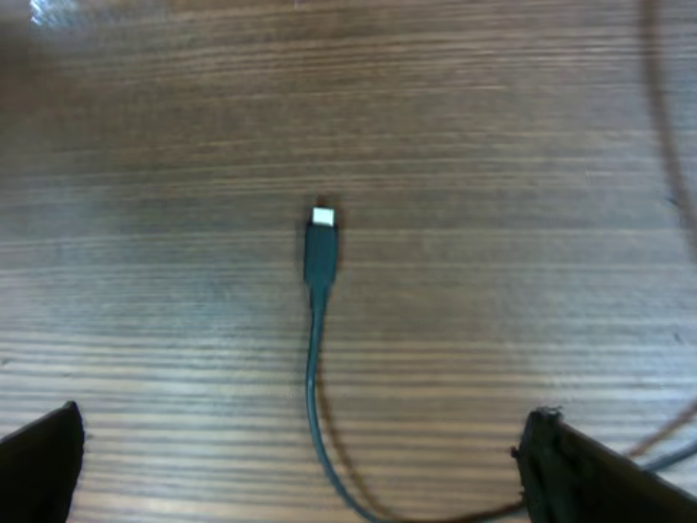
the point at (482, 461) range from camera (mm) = 212
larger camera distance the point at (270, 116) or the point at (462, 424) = point at (462, 424)
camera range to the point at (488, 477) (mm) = 215
